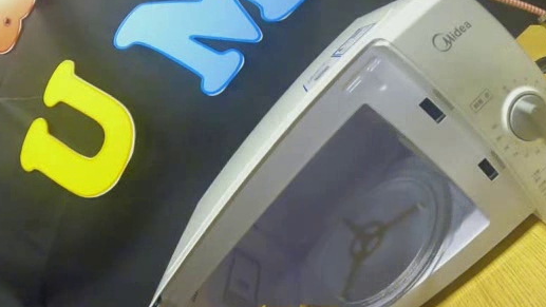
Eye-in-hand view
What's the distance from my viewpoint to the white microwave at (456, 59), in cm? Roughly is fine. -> I'd say 19 cm.
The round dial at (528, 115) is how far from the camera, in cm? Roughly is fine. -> It's 19 cm away.
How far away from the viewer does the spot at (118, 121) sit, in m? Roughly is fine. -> Roughly 0.70 m.
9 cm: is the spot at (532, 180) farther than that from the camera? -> Yep.
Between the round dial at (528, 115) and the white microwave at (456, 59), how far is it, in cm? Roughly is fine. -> The distance is about 7 cm.
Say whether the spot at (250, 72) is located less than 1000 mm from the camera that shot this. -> Yep.
